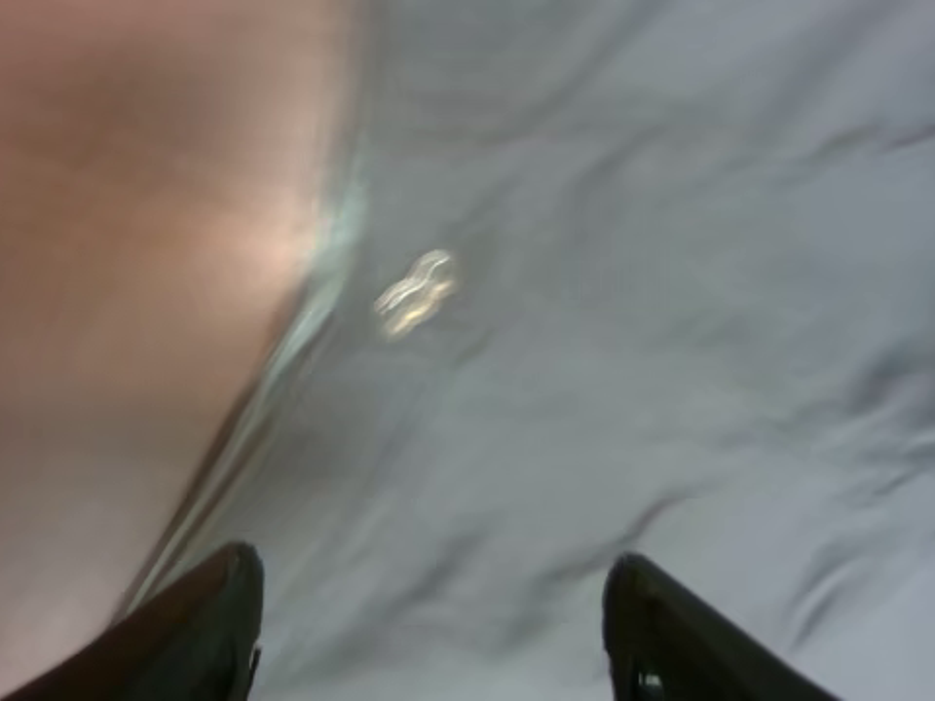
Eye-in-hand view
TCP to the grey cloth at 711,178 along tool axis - 16 cm
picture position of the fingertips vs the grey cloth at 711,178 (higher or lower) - Lower
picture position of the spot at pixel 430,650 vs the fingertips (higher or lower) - Lower
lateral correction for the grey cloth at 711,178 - Right
